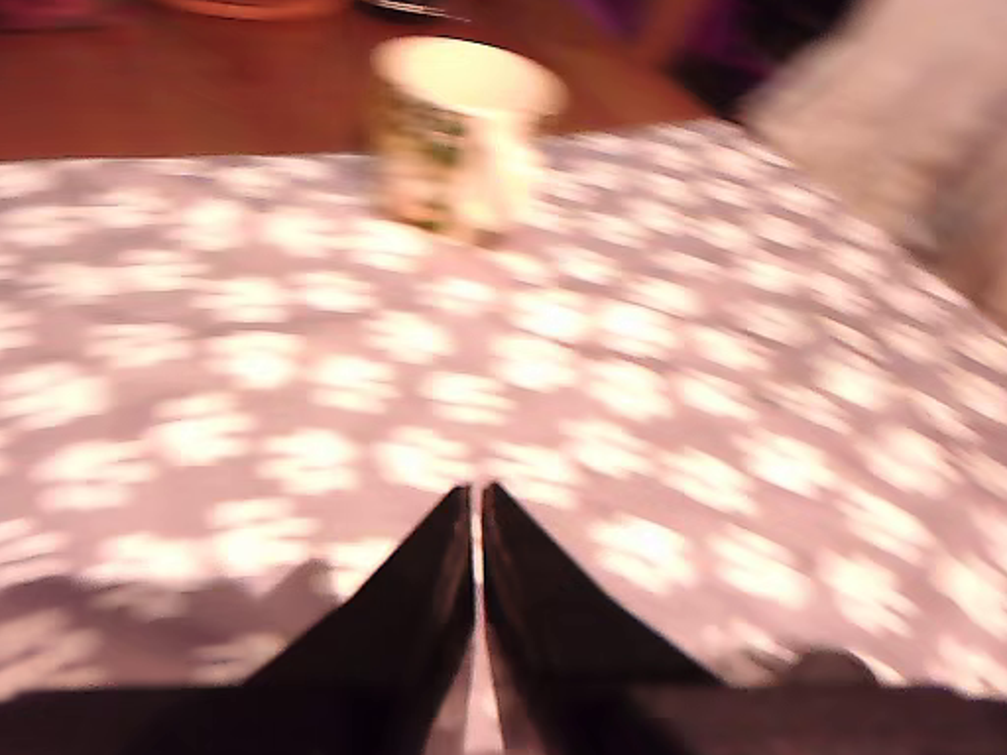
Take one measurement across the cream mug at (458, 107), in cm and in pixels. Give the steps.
Real span: about 10.6 cm
Edges: (421, 224), (480, 43)
Apparent span = sqrt((480 - 421)^2 + (224 - 43)^2) = 190 px
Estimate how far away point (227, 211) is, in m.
0.439
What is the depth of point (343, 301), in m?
0.405
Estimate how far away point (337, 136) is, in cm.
52.8
